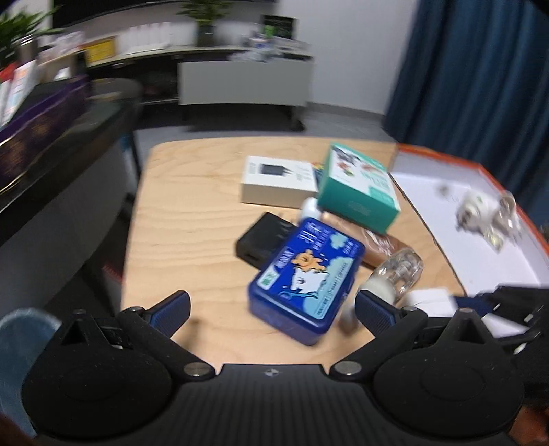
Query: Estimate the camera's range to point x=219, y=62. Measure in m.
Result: 0.898 m, roughly.
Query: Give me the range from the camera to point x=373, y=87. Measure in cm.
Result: Approximately 152.3 cm.
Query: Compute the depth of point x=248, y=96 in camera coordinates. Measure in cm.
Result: The camera is 105.9 cm from point x=248, y=96.
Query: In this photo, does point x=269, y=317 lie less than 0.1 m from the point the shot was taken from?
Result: No
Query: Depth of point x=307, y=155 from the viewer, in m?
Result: Looks like 0.358 m.
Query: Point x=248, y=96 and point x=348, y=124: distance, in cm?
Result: Around 81.4 cm, point to point.
